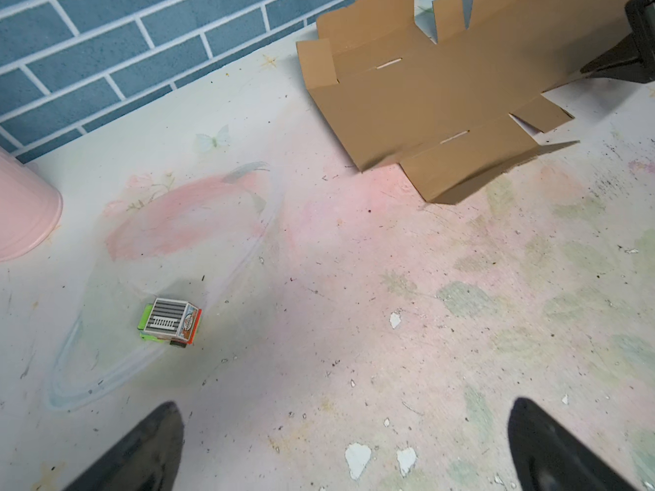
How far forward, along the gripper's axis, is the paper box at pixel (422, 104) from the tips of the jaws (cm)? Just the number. 36.7
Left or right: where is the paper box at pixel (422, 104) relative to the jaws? right
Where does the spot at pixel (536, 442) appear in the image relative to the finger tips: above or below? below
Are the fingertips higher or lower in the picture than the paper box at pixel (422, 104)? lower
